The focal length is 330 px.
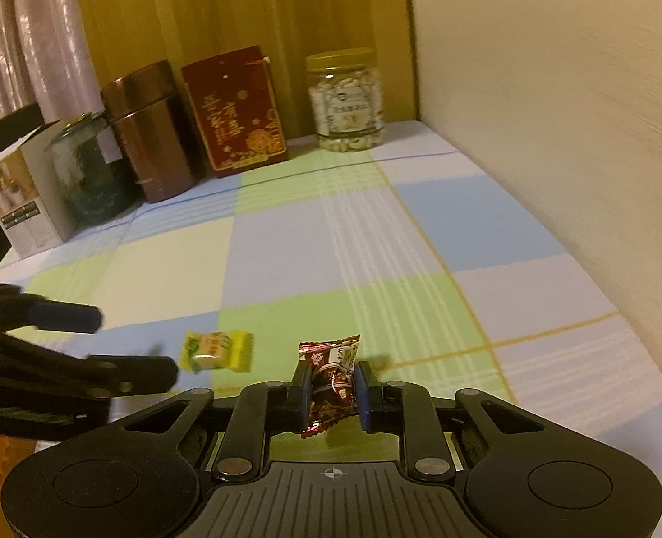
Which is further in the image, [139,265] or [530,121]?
[139,265]

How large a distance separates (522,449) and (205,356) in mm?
192

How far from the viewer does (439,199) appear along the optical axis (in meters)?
0.321

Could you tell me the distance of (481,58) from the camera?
294 mm

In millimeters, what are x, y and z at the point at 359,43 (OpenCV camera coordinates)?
(42, -348, 436)

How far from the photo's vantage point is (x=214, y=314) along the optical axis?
0.248 metres

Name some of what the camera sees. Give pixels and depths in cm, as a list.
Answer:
- crinkled red-brown candy (331, 382): 13.5 cm
- checked bench (288, 246): 29.8 cm

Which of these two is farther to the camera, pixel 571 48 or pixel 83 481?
pixel 571 48

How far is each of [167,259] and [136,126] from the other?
21.4cm

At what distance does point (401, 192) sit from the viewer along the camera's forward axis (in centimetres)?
34.1

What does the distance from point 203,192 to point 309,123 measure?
0.669 feet

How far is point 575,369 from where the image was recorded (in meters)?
0.160

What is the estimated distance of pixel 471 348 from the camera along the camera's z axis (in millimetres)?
190

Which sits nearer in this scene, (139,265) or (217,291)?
(217,291)

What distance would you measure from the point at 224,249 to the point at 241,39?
1.114 feet

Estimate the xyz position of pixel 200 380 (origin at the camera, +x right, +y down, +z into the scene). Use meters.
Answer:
(-0.086, 0.072, 0.201)

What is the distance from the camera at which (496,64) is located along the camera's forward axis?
10.67 inches

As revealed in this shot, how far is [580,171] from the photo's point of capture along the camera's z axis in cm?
20.6
